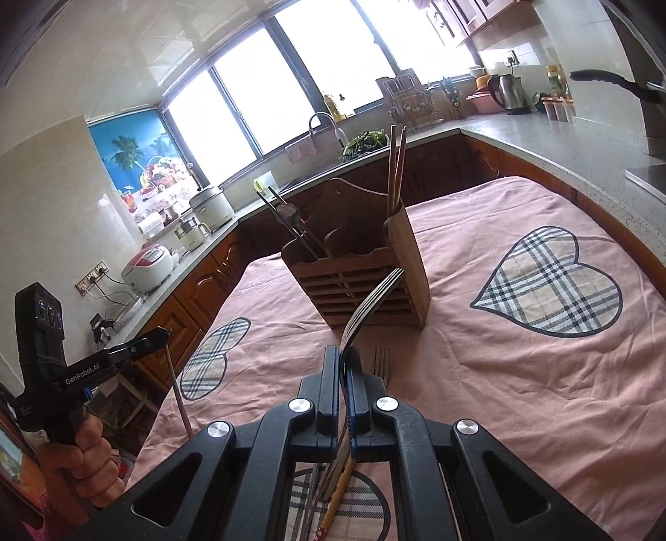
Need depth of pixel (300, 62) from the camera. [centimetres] Looks like 157.7 centimetres.
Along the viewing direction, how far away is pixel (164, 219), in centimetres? Roughly 170.1 centimetres.
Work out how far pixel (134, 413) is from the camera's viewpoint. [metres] 0.825 metres or so.
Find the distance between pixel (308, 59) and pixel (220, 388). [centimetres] Roughly 220.3 centimetres in a straight line.
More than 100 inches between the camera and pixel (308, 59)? No
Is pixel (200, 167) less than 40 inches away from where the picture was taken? No
